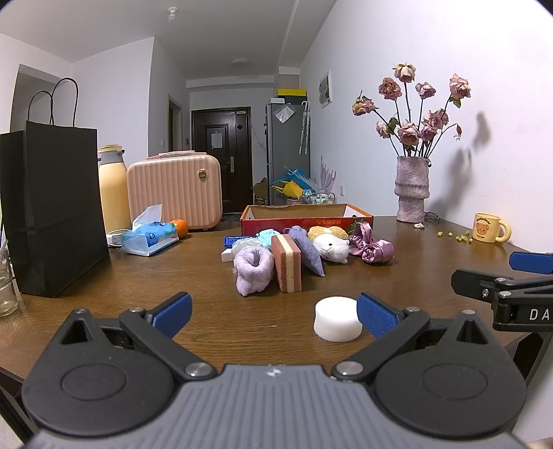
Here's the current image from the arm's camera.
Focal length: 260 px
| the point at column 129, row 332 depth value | 3.0 inches |
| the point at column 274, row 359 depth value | 10.0 inches |
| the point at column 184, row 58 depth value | 125.2 inches |
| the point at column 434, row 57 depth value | 30.6 inches |
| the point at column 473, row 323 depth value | 2.9 inches |
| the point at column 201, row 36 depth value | 100.3 inches |
